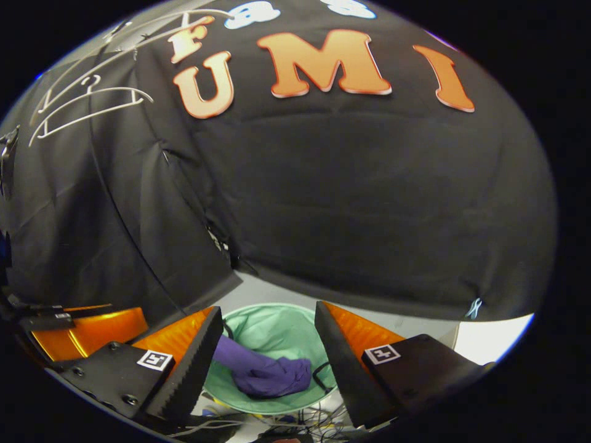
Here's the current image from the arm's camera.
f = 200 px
1. Roughly how far is the spot at <358, 112> from the hamper at <273, 329> in the actual scene in centimetres? Tell me briefly.
About 70.8 centimeters.
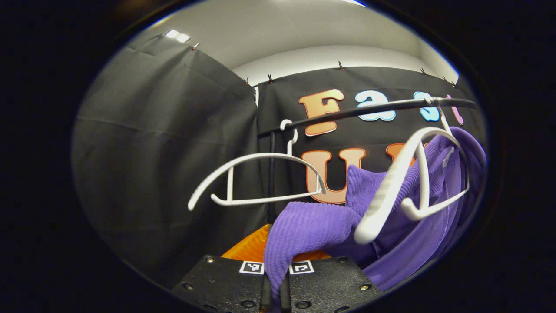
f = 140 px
2. Roughly how far is the spot at <196, 249> from the dark rail at <369, 111> in the actual scene in centimetres? Tell me briefly.
About 70.6 centimeters.
